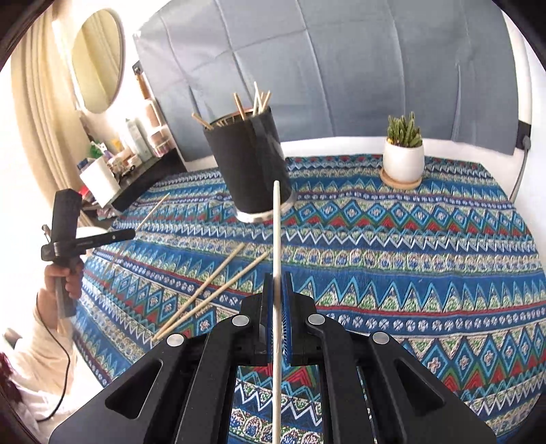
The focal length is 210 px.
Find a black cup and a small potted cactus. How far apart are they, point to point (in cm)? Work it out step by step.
Black cup: at (247, 151), depth: about 27.2 cm
Small potted cactus: at (402, 154), depth: about 26.9 cm
Difference in the image plane: about 23.9 cm
Depth difference = 27.2 - 26.9 = 0.3 cm
Straight-line distance = sqrt(difference in the image plane^2 + depth difference^2) = sqrt(23.9^2 + 0.3^2) = 23.9 cm
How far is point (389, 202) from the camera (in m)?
0.287
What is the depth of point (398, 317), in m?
0.169
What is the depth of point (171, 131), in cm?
68.0
